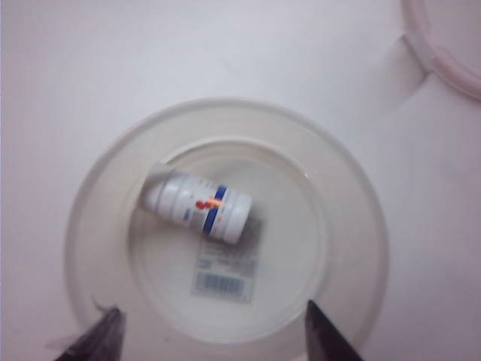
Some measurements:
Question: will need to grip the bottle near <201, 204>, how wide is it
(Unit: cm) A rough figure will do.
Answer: 3 centimetres

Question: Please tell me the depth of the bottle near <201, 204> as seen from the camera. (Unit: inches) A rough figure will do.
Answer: 8 inches

